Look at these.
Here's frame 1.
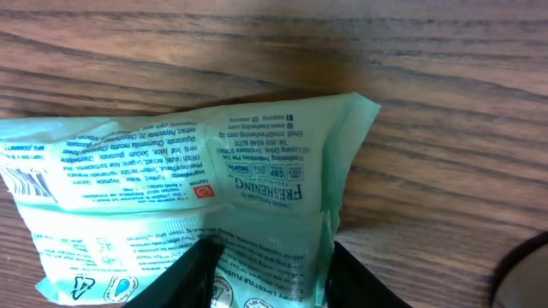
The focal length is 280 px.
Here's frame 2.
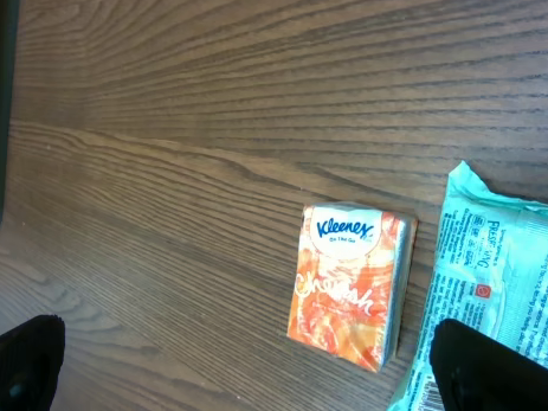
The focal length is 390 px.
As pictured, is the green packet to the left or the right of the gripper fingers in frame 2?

right

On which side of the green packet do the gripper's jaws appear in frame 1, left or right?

right

